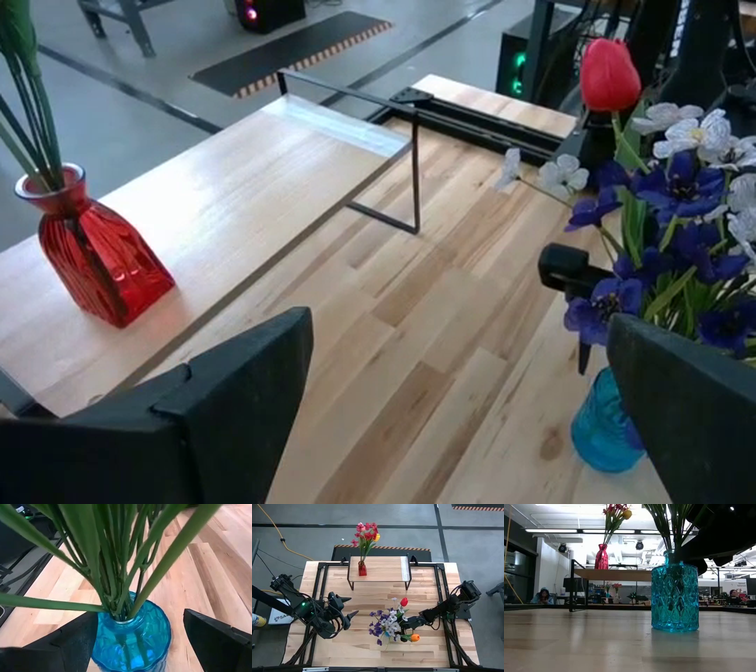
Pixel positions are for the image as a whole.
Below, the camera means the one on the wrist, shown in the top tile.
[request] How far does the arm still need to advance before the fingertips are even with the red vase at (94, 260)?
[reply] Looks like 18.7 centimeters.
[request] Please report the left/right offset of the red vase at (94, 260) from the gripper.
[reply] Looks like 23.5 centimeters left.
